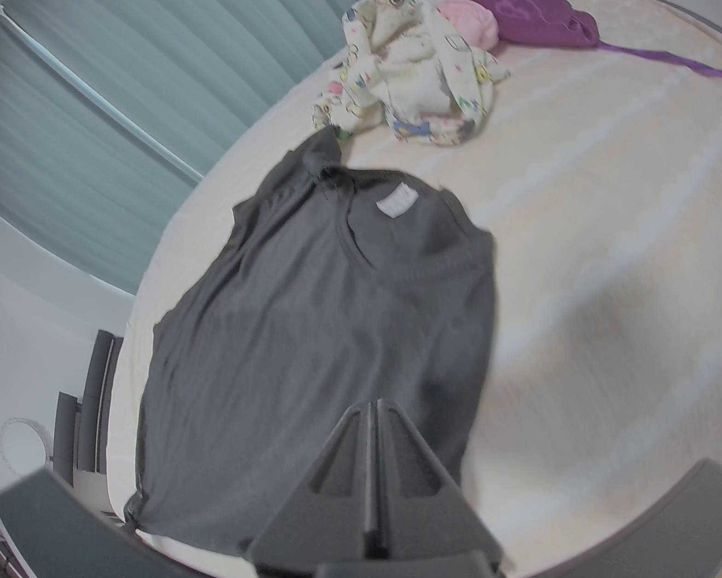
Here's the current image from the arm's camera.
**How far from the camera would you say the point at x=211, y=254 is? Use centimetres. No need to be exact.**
40 cm or so.

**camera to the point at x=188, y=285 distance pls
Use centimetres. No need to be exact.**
Close to 42 cm.

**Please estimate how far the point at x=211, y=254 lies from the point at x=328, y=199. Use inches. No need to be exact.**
It comes to 12 in.

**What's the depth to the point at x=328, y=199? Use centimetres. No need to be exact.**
The depth is 23 cm.

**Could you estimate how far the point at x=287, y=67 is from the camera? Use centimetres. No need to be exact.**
98 cm.

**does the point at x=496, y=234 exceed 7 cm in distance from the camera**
yep

